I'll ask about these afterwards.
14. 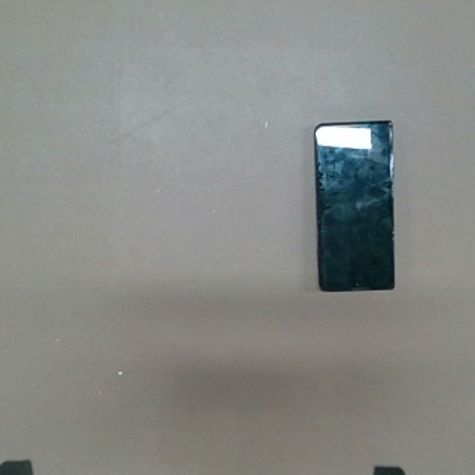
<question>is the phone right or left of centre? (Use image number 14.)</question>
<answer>right</answer>
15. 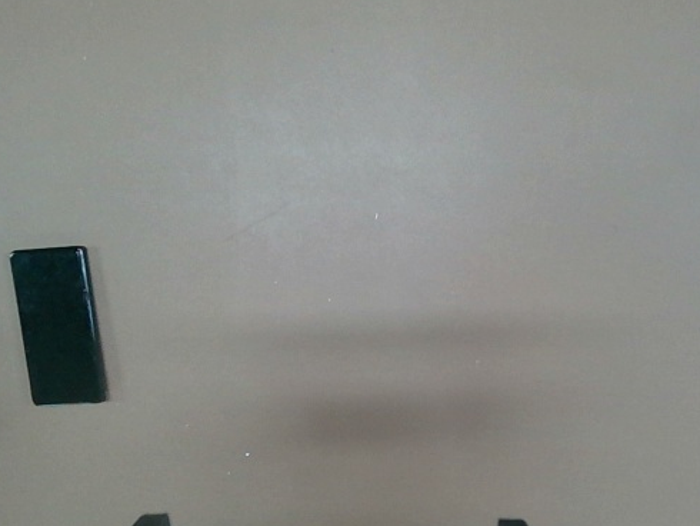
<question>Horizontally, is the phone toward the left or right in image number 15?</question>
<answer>left</answer>
